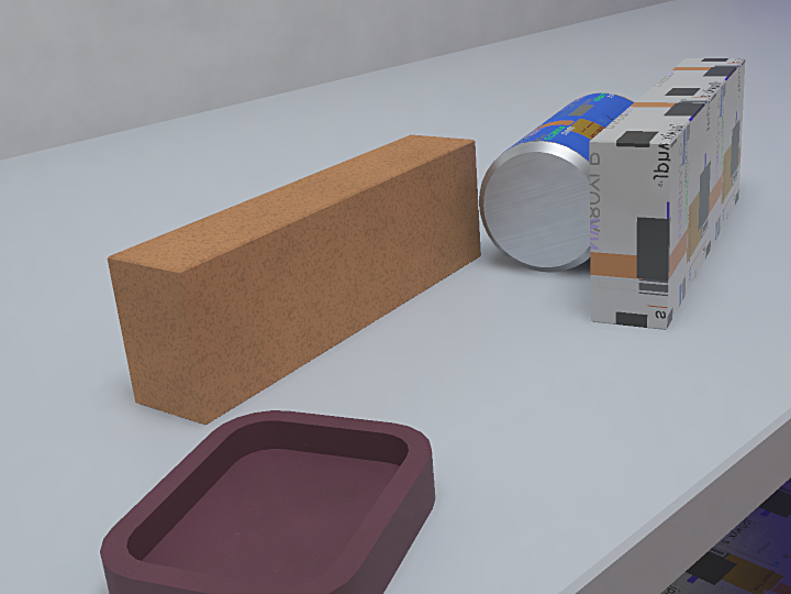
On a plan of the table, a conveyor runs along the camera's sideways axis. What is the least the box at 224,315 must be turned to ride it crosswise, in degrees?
About 37 deg.
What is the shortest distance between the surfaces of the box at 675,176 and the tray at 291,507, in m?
About 0.139 m.
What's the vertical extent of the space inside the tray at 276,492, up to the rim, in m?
About 0.011 m.
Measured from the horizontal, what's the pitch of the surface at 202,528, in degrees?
About 0 deg.
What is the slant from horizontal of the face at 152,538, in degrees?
About 90 deg.
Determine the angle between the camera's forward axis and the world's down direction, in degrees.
About 68 deg.
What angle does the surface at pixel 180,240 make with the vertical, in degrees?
About 90 deg.
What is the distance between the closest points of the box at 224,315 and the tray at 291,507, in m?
About 0.034 m.
